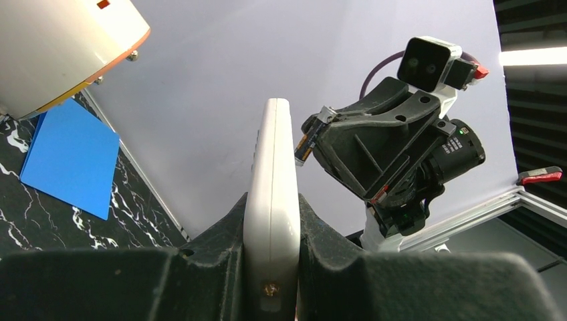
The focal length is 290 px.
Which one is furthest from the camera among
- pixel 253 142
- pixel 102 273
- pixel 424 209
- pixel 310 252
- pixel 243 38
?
pixel 253 142

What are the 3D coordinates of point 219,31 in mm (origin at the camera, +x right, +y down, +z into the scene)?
(-139, -314, 682)

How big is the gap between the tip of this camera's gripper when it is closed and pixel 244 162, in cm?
65.4

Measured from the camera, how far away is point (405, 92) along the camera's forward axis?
0.247 meters

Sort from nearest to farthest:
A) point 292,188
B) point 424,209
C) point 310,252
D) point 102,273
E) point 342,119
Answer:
point 102,273
point 310,252
point 292,188
point 342,119
point 424,209

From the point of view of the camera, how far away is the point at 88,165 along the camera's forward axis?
1.795 ft

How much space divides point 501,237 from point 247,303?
13.744 feet

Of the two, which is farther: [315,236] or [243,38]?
[243,38]

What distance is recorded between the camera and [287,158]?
11.5 centimetres

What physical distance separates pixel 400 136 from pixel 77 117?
60.6cm

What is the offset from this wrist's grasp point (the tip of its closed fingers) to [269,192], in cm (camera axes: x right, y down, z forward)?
(-0.1, -0.8, -5.6)

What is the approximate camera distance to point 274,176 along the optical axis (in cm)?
10.2

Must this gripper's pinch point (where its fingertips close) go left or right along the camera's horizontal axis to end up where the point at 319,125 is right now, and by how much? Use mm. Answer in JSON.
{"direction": "right", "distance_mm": 29}

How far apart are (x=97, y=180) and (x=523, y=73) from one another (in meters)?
2.939

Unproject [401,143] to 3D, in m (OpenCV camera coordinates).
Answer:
(0.097, -0.016, 0.228)

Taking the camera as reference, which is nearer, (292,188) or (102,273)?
(102,273)

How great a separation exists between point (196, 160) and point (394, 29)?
0.599m

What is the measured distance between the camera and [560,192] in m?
2.714

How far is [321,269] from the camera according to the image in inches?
2.37

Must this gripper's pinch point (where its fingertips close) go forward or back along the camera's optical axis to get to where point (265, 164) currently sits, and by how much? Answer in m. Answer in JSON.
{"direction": "back", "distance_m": 0.040}

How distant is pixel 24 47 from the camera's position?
335 millimetres

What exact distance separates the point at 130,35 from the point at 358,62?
51.6 cm

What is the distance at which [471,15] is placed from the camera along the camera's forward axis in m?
0.676

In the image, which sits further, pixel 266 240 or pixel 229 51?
pixel 229 51

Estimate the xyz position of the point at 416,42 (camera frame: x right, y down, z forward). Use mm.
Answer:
(127, -111, 262)

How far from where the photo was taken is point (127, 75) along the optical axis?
0.711 meters

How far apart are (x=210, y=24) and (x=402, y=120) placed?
1.974 ft
